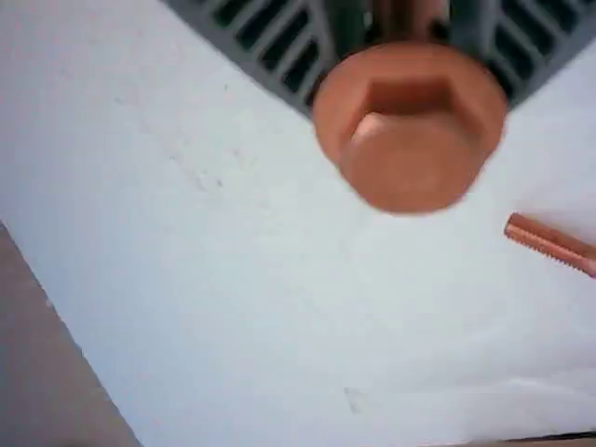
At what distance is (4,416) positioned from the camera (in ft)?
0.649

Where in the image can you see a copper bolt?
(410, 129)
